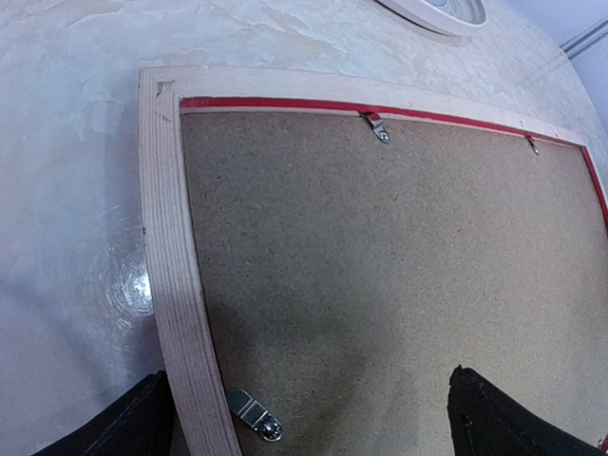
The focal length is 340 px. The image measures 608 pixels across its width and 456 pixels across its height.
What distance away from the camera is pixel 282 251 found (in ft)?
0.382

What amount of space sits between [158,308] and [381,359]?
82mm

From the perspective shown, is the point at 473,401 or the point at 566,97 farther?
the point at 566,97

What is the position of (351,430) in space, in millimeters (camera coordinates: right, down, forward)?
(17, 74, 107)

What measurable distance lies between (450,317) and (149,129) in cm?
14.3

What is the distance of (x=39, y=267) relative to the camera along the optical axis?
0.297 feet

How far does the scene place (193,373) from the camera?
8.5 centimetres

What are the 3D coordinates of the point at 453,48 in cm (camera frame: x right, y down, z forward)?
(12.6, -15.2, 23.6)

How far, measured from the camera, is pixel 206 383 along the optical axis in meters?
0.086

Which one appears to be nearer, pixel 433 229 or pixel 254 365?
pixel 254 365

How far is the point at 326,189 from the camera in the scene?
0.428ft

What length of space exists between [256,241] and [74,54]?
0.122 meters

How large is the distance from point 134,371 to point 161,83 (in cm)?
10.1

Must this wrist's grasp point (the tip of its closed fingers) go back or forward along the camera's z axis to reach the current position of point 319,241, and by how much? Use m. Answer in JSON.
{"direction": "forward", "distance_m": 0.029}

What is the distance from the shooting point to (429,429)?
11.8 cm

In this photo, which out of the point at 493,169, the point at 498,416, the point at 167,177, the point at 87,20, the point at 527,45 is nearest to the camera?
the point at 498,416

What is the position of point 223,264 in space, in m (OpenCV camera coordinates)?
(-0.026, 0.012, 0.107)

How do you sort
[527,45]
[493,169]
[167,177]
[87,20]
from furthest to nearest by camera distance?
[527,45]
[493,169]
[87,20]
[167,177]

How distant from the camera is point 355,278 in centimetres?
12.4

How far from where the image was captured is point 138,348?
98 mm

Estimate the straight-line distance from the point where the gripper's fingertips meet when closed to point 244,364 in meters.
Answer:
0.023

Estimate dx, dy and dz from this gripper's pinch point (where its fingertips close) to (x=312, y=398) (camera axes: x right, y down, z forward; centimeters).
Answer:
(0.1, 0.7, 1.1)

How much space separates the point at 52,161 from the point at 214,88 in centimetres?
6.9

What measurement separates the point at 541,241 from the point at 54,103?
0.922 feet

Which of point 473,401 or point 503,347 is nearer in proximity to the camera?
point 473,401

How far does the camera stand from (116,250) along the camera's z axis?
104 mm

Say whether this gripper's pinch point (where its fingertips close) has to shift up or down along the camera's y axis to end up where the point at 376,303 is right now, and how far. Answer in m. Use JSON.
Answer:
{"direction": "up", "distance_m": 0.022}
